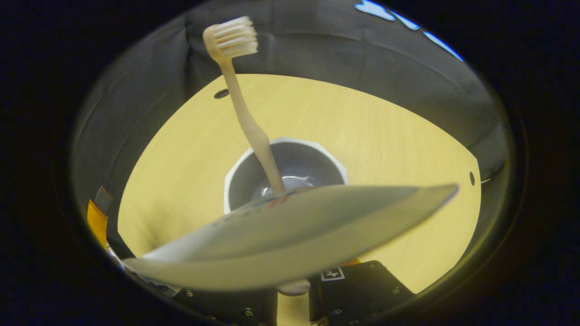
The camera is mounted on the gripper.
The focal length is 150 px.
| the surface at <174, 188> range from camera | 0.20 m |
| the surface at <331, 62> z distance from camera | 0.32 m |
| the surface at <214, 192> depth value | 0.20 m |
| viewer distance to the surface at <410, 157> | 0.22 m |
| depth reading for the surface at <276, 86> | 0.33 m |
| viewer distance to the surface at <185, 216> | 0.18 m |
